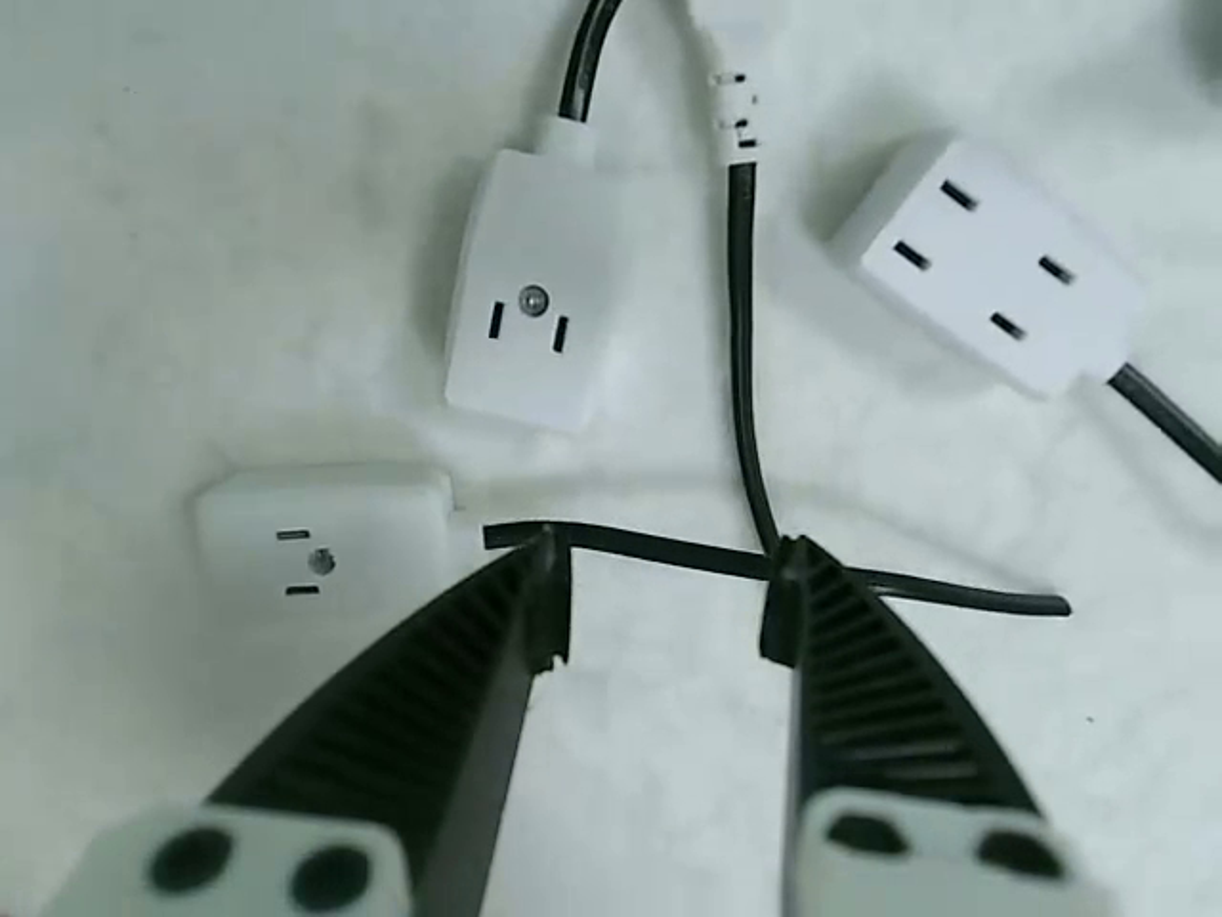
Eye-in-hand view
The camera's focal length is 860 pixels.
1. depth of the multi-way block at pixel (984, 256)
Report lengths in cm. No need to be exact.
That's 15cm.
